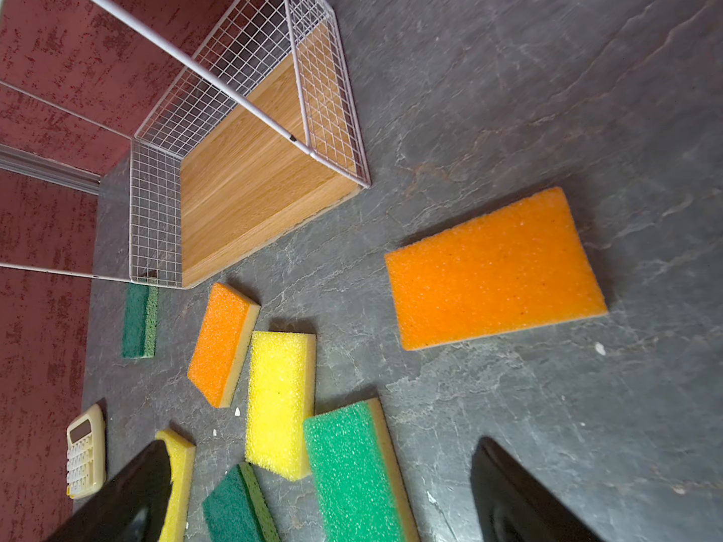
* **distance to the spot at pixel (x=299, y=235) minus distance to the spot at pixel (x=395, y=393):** 78 millimetres.
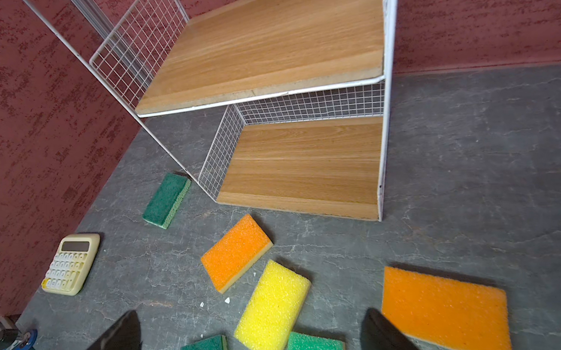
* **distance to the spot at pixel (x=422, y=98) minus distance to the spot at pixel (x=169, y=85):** 179 millimetres.
